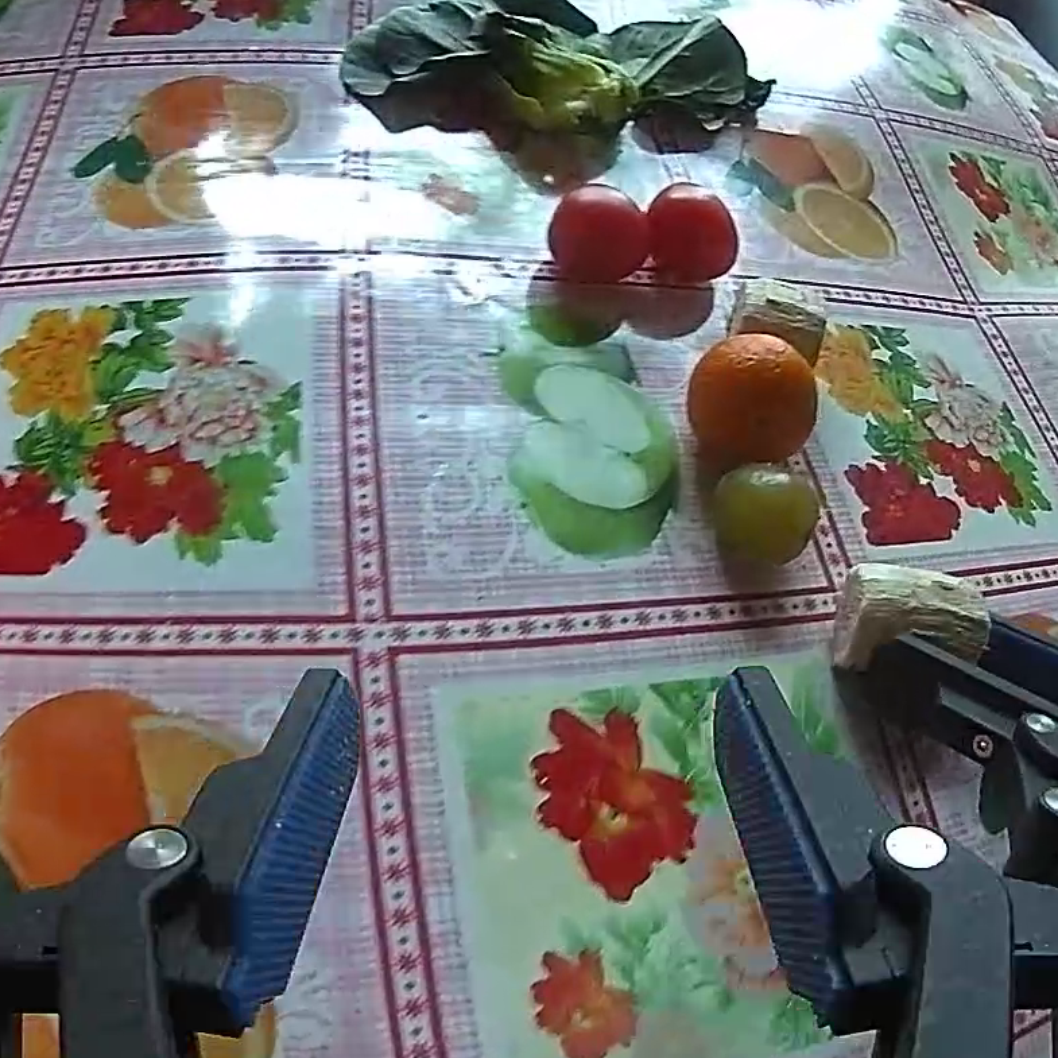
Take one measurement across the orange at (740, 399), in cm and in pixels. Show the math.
Actual size: about 3.5 cm
Endpoints: (686, 399), (816, 399)
Apparent size = 816 - 686 = 130 px
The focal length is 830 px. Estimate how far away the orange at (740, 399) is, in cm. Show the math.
Distance from the camera = focal length * actual size / apparent size = 830 * 3.5 / 130 = 22.3 cm
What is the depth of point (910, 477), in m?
0.242
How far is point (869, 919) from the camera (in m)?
0.068
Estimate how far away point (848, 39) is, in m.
0.393
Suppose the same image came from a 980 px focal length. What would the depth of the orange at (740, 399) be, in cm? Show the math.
Distance from the camera = focal length * actual size / apparent size = 980 * 3.5 / 130 = 26.4 cm
